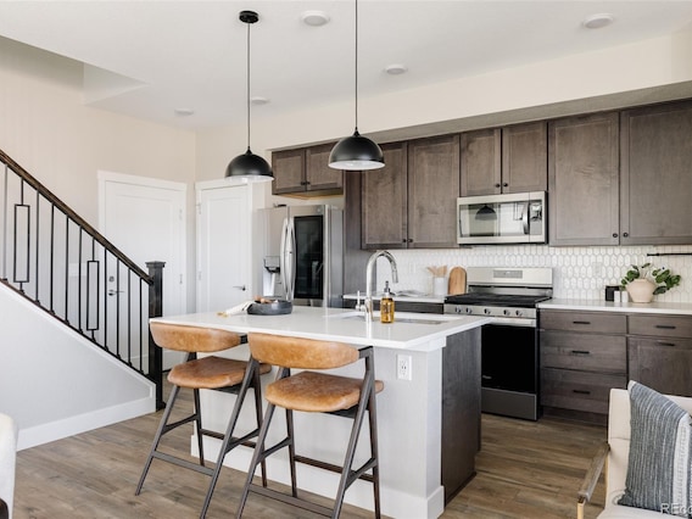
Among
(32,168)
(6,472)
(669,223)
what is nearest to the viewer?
(6,472)

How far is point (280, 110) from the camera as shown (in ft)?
17.1

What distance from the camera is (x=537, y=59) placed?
12.7ft

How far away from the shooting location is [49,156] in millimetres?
4899

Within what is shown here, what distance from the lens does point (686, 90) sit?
3.56 metres

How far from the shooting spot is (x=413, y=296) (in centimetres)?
479

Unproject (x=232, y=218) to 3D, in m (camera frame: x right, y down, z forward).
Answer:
(-1.31, -0.47, 5.90)

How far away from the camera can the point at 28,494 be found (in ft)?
9.06

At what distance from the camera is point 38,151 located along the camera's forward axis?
4.82 meters

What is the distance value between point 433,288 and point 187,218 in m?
3.08

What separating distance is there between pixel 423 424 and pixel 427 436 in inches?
2.4

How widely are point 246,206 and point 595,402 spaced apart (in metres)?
3.93

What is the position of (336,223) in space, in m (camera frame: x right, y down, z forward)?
(-0.09, -0.36, 5.12)

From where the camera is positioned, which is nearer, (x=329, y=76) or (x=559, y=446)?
(x=559, y=446)

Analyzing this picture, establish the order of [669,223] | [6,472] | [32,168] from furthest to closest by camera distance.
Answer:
[32,168] > [669,223] > [6,472]

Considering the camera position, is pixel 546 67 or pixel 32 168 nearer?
pixel 546 67

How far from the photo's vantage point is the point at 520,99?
4.02 meters

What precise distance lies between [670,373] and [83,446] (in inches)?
158

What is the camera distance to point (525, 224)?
4.25 metres

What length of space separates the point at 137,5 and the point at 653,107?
362 cm

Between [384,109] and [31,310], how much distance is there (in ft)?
10.6

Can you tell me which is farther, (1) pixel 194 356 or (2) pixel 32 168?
(2) pixel 32 168

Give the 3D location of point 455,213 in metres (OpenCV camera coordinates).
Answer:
(0.98, -0.41, 4.61)
